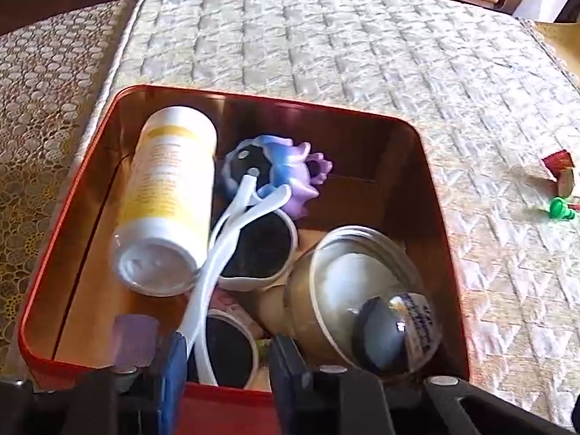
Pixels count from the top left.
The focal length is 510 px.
Q1. Which way would you flick the purple toy, left or right from the camera's view, to shrink its gap to the white-and-yellow bottle seen at (165, 193)?
A1. Left

Q2. For the longest reach from an image edge to the white-and-yellow bottle seen at (165, 193), should the arm enter from the right or left edge?
A2. Right

